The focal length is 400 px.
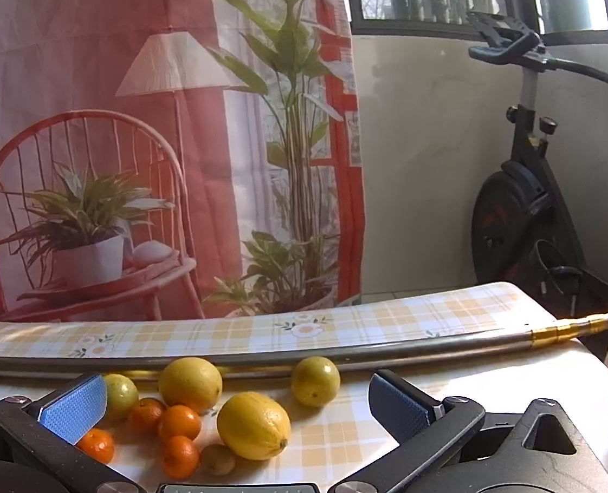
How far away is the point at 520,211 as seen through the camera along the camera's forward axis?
3.504ft

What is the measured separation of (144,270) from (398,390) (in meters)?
0.741

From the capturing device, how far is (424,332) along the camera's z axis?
0.476 meters

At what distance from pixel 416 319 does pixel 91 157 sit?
0.604 meters

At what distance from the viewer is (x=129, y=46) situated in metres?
0.636

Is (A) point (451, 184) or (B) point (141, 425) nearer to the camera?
(B) point (141, 425)

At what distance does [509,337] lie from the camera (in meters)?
0.405

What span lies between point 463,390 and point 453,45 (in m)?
1.343

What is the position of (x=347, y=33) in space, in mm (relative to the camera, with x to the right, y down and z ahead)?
(130, -549, 943)

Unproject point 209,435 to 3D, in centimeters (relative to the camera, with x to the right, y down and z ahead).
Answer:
(-8.1, 17.0, 32.9)

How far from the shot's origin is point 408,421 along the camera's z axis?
0.101m

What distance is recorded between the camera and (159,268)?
787 millimetres

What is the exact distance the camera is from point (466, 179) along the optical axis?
1.438 m

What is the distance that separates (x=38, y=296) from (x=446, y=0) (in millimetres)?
1701

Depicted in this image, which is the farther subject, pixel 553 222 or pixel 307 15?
pixel 553 222

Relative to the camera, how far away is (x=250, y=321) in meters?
0.527

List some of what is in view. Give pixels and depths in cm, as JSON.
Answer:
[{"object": "small brown-green fruit", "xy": [218, 459], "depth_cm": 28.1}, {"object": "exercise bike", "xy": [543, 224], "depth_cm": 98.4}, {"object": "large lemon", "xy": [253, 425], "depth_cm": 28.5}]

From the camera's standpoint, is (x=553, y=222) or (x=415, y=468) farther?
(x=553, y=222)
